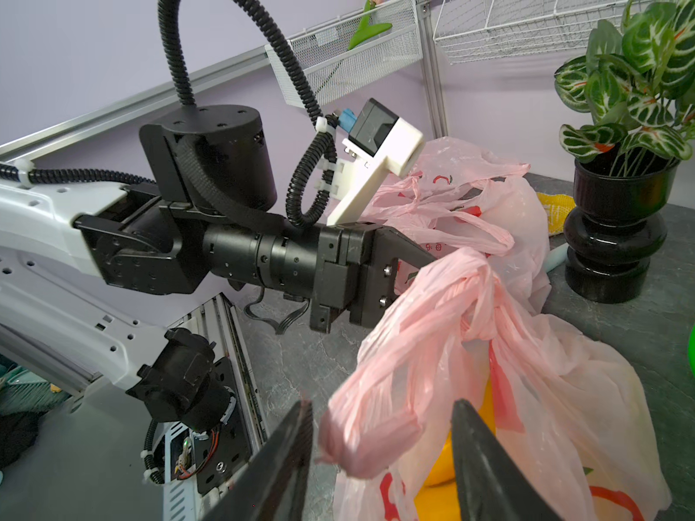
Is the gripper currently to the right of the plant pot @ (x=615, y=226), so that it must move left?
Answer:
No
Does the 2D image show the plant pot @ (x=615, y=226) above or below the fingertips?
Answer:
Above
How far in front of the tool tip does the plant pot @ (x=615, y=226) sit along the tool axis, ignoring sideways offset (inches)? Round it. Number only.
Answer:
10
